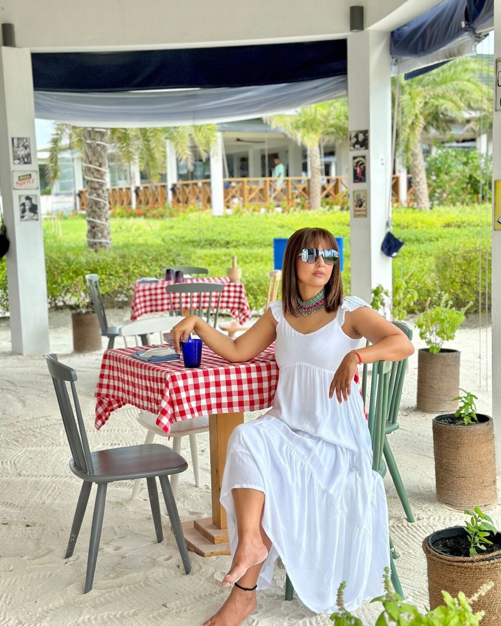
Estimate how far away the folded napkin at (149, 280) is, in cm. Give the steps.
Opposite edges: (136, 280), (158, 279)
True size ≈ 19.5 cm
Size in the image = √((158 − 136)² + (280 − 279)²) = 22 px
Focal length ≈ 760 px
Distance from the camera = focal length × true size / size in the image = 760 × 19.5 / 22 = 673.6 cm
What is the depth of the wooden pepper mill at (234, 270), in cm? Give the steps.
Opposite edges: (234, 255), (234, 282)
True size ≈ 23.7 cm
Size in the image = 282 − 255 = 27 px
Distance from the camera = focal length × true size / size in the image = 760 × 23.7 / 27 = 667.1 cm
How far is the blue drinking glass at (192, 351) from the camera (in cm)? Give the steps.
Opposite edges: (190, 335), (190, 368)
True size ≈ 12.5 cm
Size in the image = 368 − 335 = 33 px
Distance from the camera = focal length × true size / size in the image = 760 × 12.5 / 33 = 287.9 cm
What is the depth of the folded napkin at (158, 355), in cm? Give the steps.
Opposite edges: (133, 357), (178, 354)
True size ≈ 18.6 cm
Size in the image = √((178 − 133)² + (357 − 354)²) = 45 px
Distance from the camera = focal length × true size / size in the image = 760 × 18.6 / 45 = 314.1 cm
